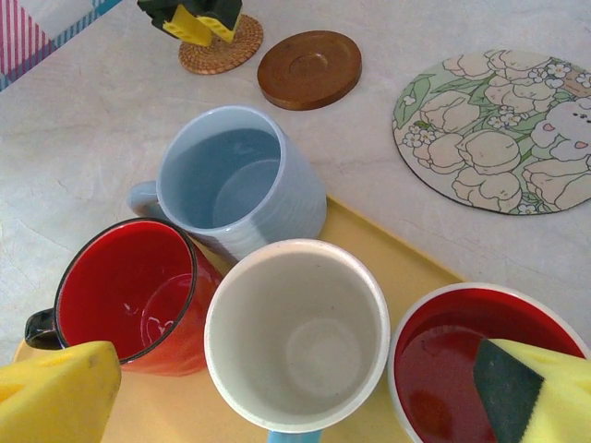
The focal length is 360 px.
1. If the arm jogs its gripper a bit to the left in the camera image, does that move it toward or away from the blue cup at column 231, row 176?
[A] toward
[B] away from
A
2. Which side of the white cup at column 295, row 332 is the inner side, facing the red cup at column 125, row 286, in the image, left or right?
[A] left
[B] right
A
3. If the white cup at column 295, row 332 and the red cup at column 125, row 286 were both pushed leftward across the camera's view, which of the white cup at column 295, row 332 or the red cup at column 125, row 286 would be in the lead?
[A] the white cup
[B] the red cup
B
4. Sorting by position in the frame with the highest in the image listed first, which of the blue cup at column 231, row 176 or the red cup at column 125, row 286 comes first?
[A] the blue cup
[B] the red cup
A
5. Cropping slivers off the image's lower edge, which object is lost sooner, the blue cup at column 231, row 176 or the white cup at column 295, row 332?
[A] the white cup
[B] the blue cup
A
